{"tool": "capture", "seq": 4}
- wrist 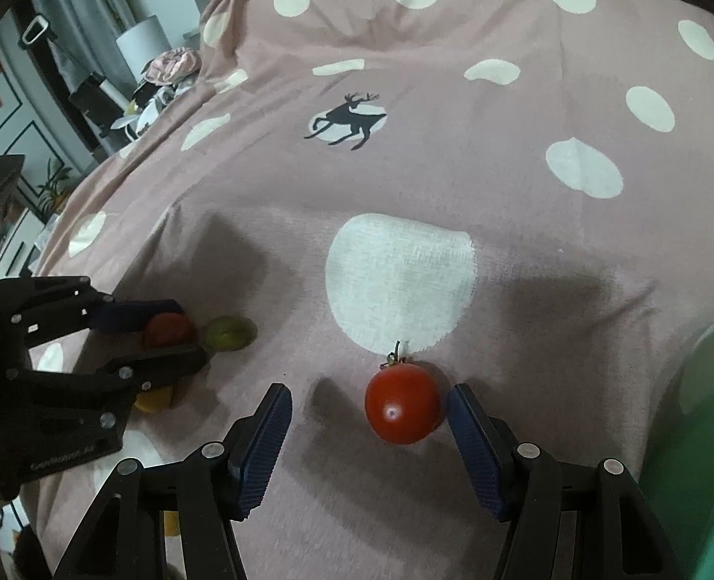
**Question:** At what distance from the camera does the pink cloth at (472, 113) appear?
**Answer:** Close to 22.8 cm.

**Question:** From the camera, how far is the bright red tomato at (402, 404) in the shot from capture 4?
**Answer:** Maybe 10.4 cm.

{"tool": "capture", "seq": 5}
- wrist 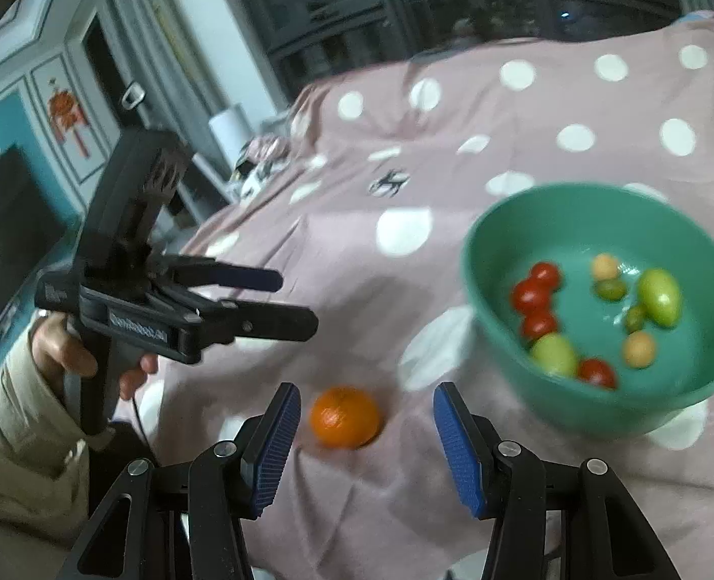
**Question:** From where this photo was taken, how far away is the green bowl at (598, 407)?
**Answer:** Depth: 9.3 cm.

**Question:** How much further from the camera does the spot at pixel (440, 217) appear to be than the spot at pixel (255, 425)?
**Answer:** Estimated 24.0 cm.

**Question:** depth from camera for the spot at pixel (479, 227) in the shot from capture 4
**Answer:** 16.3 cm or so.

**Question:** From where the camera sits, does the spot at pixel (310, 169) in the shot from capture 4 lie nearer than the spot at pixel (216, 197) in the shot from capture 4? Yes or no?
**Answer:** no

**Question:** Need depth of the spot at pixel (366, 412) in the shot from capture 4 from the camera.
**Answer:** It's about 11.3 cm away.

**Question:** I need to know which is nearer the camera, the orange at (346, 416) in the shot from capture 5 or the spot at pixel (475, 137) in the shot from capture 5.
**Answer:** The orange at (346, 416) in the shot from capture 5 is closest.

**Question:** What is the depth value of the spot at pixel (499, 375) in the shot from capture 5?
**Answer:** About 18.2 cm.

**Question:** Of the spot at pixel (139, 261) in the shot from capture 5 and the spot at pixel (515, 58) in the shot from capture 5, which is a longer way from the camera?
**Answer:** The spot at pixel (515, 58) in the shot from capture 5 is further away.

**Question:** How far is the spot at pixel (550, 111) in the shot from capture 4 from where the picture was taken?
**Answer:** 21.4 cm or so.

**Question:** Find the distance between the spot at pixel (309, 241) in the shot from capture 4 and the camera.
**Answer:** That's 15.1 cm.

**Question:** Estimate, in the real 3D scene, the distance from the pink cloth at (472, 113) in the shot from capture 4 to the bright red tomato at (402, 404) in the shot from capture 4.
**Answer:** About 24.5 cm, straight-line.

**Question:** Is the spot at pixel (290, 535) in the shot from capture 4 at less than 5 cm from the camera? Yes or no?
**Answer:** no

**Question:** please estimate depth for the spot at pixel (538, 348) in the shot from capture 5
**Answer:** Roughly 16.5 cm.

